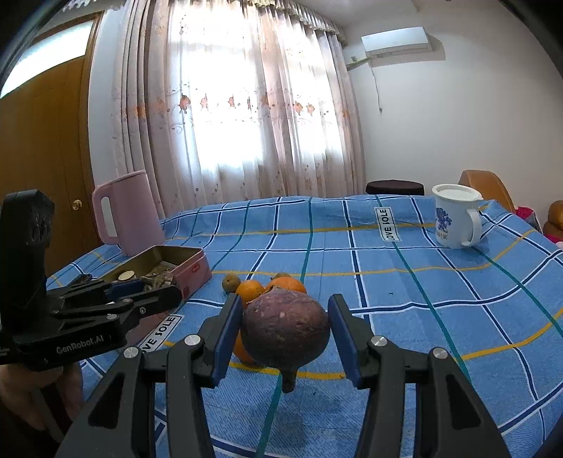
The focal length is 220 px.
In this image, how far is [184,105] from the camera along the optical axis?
96.4cm

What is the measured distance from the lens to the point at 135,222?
1.509 feet

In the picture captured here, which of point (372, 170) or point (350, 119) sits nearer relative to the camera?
point (350, 119)

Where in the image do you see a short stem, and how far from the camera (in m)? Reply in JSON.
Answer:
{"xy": [288, 380], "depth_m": 0.104}

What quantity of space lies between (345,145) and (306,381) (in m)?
2.291

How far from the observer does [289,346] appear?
0.095 meters

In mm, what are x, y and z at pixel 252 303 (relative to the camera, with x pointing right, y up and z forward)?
(-17, -33, 113)

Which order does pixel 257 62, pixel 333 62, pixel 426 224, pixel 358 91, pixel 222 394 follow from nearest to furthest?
pixel 222 394, pixel 426 224, pixel 257 62, pixel 333 62, pixel 358 91

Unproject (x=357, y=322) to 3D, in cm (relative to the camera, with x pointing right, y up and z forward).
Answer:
(3.2, -3.4, 8.5)

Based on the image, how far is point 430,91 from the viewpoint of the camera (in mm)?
1452

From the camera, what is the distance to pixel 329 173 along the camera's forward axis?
2020 millimetres

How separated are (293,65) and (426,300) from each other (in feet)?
6.588

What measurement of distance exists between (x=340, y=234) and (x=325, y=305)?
204 mm

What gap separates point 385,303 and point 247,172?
1.338 m

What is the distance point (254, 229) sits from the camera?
0.477 meters

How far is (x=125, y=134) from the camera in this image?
30.47 inches

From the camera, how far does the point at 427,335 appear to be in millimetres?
151

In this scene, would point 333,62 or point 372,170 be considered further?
point 372,170
